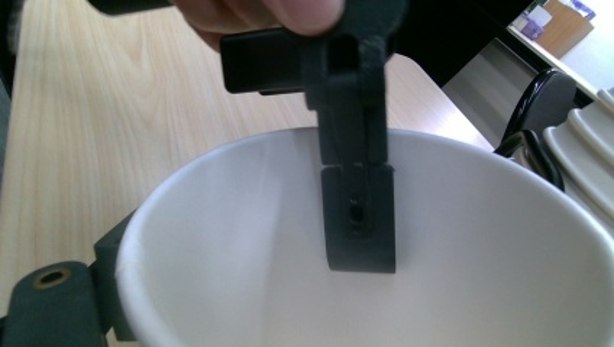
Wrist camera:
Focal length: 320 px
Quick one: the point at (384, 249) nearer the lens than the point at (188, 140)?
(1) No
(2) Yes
2
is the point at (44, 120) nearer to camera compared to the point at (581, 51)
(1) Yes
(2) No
1
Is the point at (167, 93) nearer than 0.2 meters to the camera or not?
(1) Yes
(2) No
2
